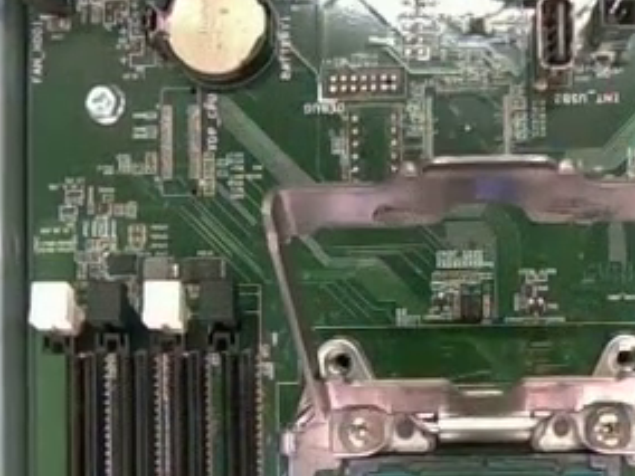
1. Tell me the distance from the camera to point (526,202).
I'd estimate 16.4 cm.
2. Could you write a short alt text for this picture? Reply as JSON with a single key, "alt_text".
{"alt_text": "Close-up of a green circuit board with a round coin battery, memory slots with black and white latches, and a metal frame"}
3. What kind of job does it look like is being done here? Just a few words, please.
Working on a computer motherboard
4. Depth of the cpu cover @ (488,204) from the viewer?
Looks like 16.8 cm.
5. Tell me the distance between point (370,30) and the cpu cover @ (488,204).
Straight line: 4.2 cm.
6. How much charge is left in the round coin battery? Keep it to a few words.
Can't tell from a photo
7. Looking at this photo, what's the depth of point (108,21)?
I'd estimate 18.6 cm.
